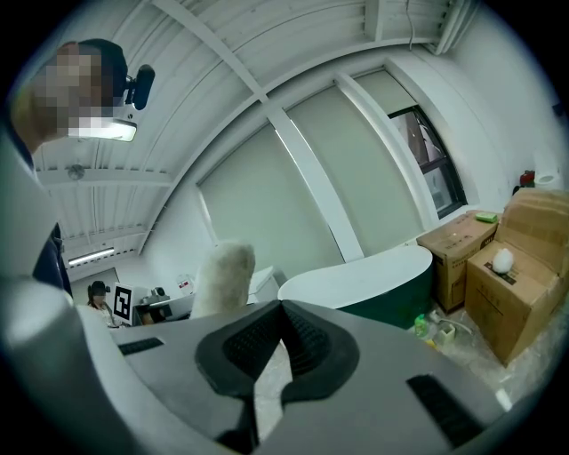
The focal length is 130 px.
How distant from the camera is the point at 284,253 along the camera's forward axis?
1624mm

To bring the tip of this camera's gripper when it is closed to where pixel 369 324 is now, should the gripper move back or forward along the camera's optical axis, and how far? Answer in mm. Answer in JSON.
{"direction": "back", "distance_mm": 48}

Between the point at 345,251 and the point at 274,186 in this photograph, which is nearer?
the point at 345,251

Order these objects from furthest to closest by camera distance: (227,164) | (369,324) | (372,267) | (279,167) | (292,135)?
1. (227,164)
2. (279,167)
3. (292,135)
4. (372,267)
5. (369,324)

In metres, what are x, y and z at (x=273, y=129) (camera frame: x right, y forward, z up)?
(-0.147, 1.448, 1.285)

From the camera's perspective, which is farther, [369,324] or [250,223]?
[250,223]

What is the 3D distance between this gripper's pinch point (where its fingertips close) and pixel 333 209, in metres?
1.291

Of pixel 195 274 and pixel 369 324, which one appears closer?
pixel 369 324

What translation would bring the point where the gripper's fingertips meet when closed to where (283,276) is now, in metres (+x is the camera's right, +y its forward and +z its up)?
(-0.018, 1.566, -0.524)

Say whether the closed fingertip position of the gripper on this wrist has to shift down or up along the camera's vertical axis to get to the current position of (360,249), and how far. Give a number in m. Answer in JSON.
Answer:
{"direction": "down", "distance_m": 0.122}

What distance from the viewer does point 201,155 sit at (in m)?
1.644

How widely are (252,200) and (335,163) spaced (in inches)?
42.45

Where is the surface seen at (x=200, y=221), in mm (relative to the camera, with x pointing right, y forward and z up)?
(-1275, 1835, 151)

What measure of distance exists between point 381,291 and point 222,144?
221.1cm

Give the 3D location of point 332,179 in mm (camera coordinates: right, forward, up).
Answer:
(496, 1333, 549)

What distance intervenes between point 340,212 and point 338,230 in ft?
0.582

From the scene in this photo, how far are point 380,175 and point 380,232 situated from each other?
595 millimetres

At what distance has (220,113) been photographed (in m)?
1.248

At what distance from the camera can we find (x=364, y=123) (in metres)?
1.116

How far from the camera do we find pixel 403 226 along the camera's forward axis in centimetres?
115.3

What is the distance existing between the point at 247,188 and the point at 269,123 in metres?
0.900

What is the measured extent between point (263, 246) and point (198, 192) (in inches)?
55.58

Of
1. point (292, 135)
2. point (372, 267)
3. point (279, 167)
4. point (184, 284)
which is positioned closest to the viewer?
point (372, 267)

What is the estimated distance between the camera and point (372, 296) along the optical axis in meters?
0.652

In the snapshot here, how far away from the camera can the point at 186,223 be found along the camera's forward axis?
1.966 meters

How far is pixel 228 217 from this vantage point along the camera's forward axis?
181.5cm

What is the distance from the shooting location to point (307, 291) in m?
1.256
